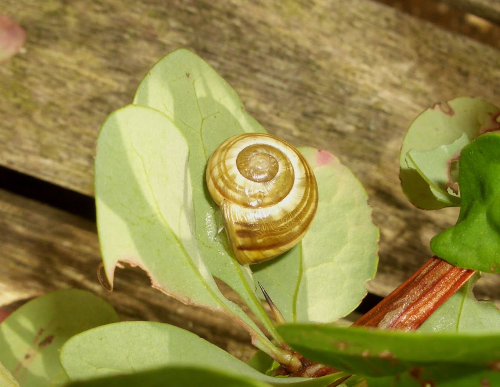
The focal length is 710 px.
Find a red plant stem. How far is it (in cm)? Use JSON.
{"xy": [417, 297], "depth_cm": 9.7}
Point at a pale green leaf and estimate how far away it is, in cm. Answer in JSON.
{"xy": [203, 135], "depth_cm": 10.5}
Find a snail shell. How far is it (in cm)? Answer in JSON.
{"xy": [261, 194], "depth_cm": 11.2}
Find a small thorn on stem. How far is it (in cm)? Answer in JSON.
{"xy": [272, 307], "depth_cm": 10.1}
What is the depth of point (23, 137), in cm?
14.0
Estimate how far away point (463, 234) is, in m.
0.094
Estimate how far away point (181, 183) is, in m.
0.095
